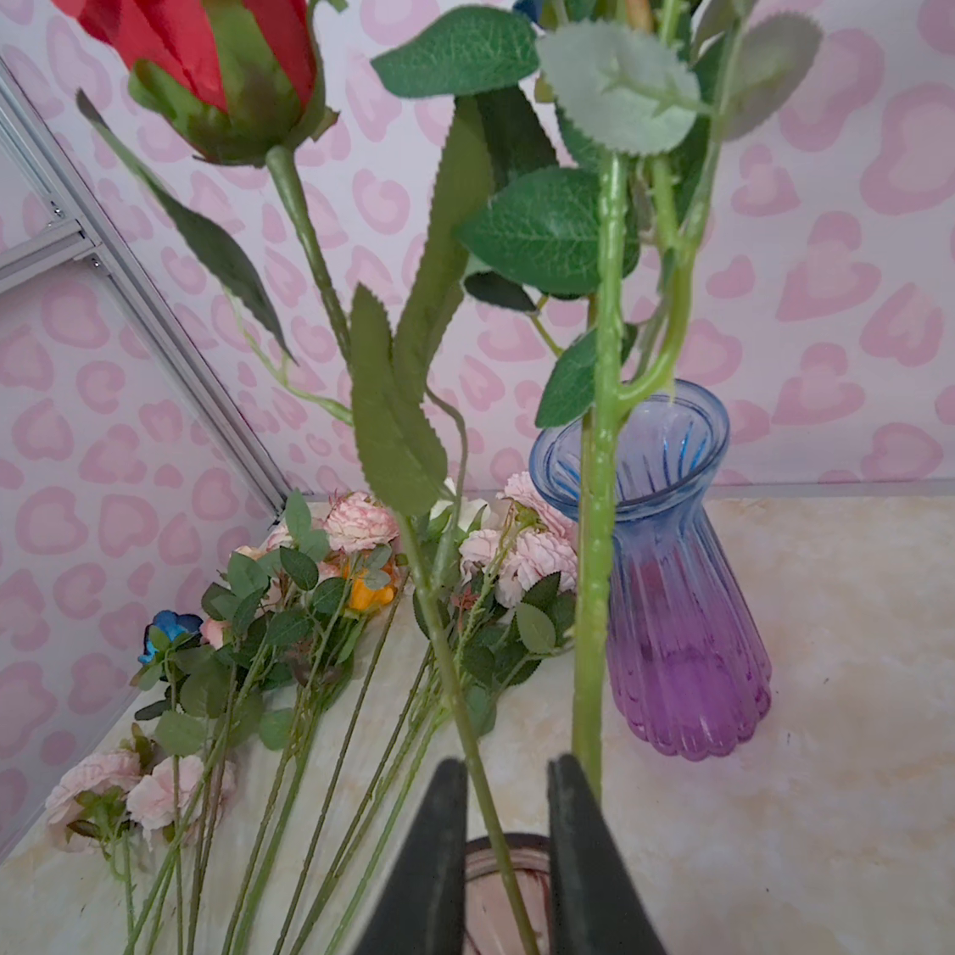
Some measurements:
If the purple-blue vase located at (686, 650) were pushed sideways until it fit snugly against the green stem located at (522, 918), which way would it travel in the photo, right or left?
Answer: left
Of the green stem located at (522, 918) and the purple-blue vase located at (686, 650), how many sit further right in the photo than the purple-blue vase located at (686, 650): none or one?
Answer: none
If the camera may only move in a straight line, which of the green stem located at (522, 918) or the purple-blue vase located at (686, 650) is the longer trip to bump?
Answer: the purple-blue vase
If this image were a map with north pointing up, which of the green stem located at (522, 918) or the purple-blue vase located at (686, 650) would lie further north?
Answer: the purple-blue vase
